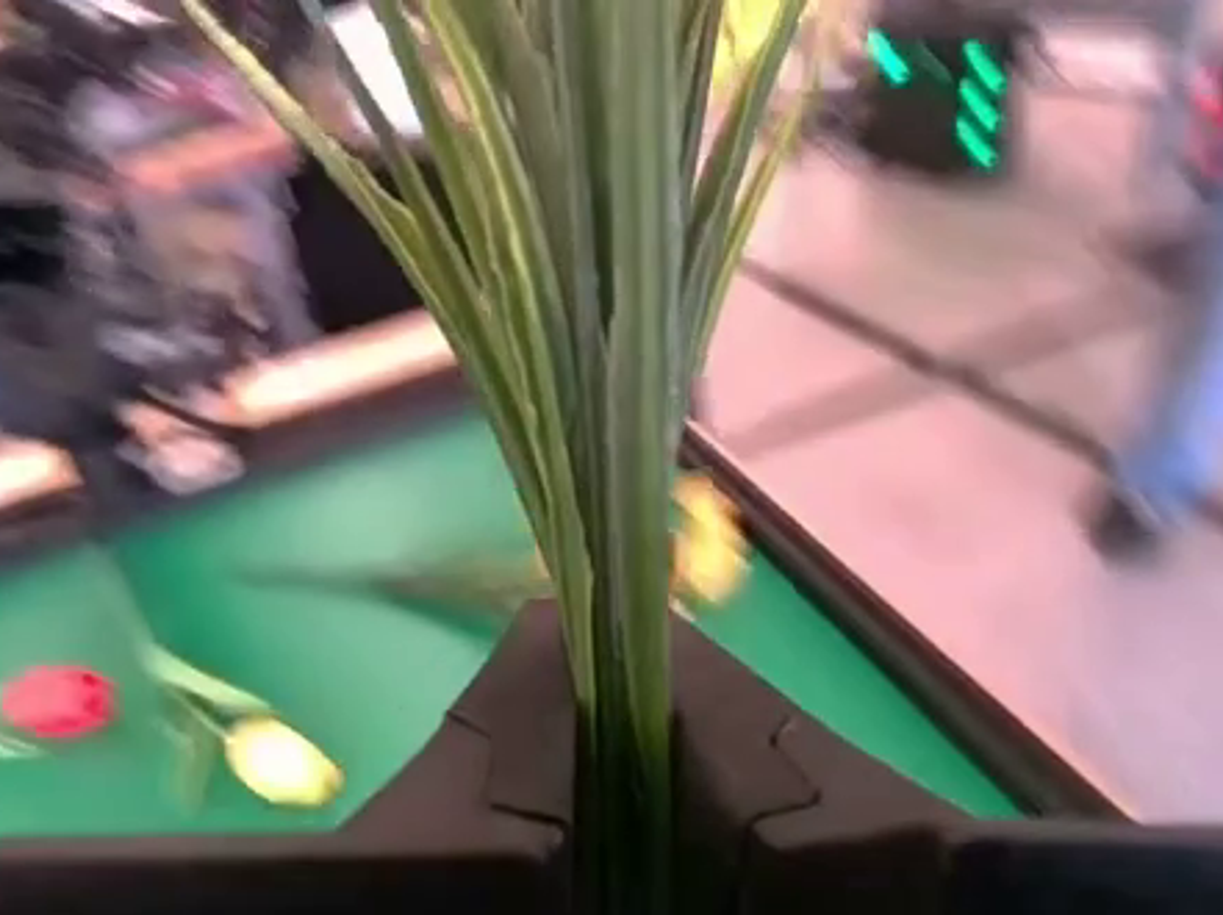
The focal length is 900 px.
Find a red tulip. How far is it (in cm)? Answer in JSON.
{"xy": [56, 705], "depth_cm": 50.2}
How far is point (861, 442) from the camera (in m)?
2.095
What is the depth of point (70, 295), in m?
0.432
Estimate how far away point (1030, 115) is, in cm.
338.4
